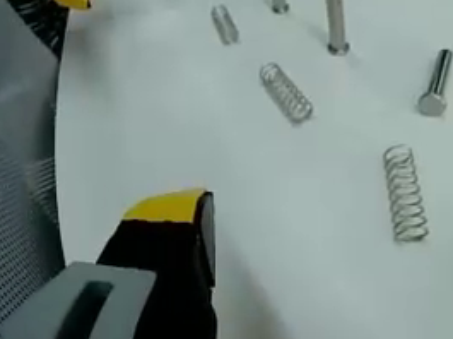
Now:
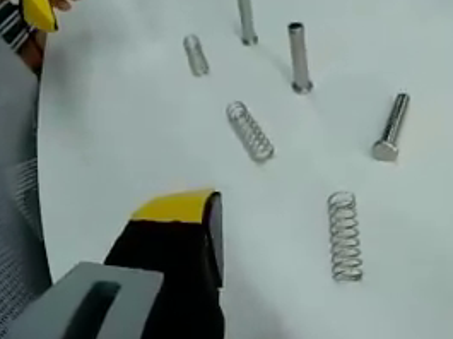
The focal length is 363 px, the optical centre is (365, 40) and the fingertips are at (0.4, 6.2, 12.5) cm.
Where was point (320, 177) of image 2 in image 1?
[363, 135]
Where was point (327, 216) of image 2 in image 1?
[383, 173]
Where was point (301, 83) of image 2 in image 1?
[337, 44]
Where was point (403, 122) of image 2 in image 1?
[447, 77]
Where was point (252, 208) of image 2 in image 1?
[289, 171]
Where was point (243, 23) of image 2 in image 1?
out of view
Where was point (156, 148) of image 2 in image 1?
[184, 116]
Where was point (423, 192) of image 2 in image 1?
out of view
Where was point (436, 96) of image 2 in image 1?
out of view
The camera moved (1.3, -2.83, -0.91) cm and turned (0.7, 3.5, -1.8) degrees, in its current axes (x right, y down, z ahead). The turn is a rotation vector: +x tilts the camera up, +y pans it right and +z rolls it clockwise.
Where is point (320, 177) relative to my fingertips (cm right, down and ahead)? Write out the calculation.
In image 1: (363, 135)
Lens distortion: too large to triangulate
Depth ~ 21.9 cm
Right of the camera ~ -2.9 cm
Down from the camera ~ 8.7 cm
Offset = (right, down, depth) - fingertips = (-2.9, 8.7, 21.9) - (0.4, 6.2, 12.5) = (-3.3, 2.5, 9.4) cm
Between the fingers? no
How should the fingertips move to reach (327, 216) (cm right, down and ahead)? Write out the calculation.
In image 1: (383, 173)
Lens distortion: too large to triangulate
Depth ~ 19.4 cm
Right of the camera ~ -2.3 cm
Down from the camera ~ 10.3 cm
Offset = (right, down, depth) - fingertips = (-2.3, 10.3, 19.4) - (0.4, 6.2, 12.5) = (-2.7, 4.1, 6.9) cm
Between the fingers? no
